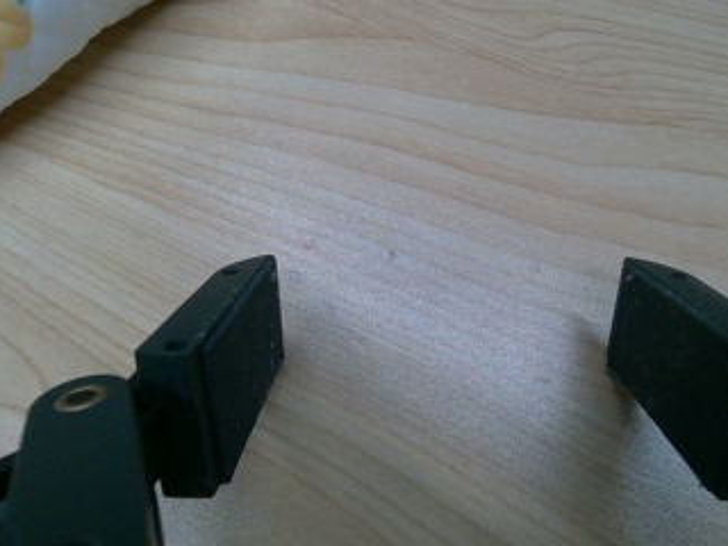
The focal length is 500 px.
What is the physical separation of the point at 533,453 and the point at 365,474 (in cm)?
3.3

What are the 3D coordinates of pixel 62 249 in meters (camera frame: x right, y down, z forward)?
(-0.071, -0.006, 0.124)

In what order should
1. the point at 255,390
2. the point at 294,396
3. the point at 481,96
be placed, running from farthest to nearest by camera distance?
the point at 481,96 → the point at 294,396 → the point at 255,390

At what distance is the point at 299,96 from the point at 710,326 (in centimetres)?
11.7

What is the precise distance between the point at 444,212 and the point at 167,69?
9.5 centimetres

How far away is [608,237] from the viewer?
114 mm

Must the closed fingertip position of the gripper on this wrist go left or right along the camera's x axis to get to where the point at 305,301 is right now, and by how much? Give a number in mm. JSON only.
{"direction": "left", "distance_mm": 31}

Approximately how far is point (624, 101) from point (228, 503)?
0.140m

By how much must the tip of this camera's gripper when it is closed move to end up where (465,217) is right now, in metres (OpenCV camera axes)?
(0.006, -0.020, 0.008)

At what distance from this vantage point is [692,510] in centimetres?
8.6

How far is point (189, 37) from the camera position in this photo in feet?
0.515

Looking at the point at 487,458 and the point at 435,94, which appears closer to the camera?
the point at 487,458

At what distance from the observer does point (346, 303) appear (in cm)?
11.1

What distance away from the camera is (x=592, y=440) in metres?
0.093

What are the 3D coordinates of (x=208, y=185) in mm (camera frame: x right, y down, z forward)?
(-39, -22, 129)

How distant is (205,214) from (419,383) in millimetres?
67

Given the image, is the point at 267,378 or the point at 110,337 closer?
the point at 267,378

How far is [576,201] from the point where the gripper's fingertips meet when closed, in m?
0.043

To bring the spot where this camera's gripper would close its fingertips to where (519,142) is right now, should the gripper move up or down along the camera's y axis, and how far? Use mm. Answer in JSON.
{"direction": "up", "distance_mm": 41}

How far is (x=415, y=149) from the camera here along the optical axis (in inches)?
5.13

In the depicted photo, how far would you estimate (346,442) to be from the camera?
3.84 inches

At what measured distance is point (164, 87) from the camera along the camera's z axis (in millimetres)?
147

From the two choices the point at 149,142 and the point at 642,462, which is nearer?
the point at 642,462

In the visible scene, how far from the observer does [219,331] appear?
0.065m

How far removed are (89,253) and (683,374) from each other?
0.411ft

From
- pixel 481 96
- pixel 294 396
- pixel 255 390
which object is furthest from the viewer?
pixel 481 96

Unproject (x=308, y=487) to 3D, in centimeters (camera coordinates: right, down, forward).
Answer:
(-1.0, 4.1, 9.4)
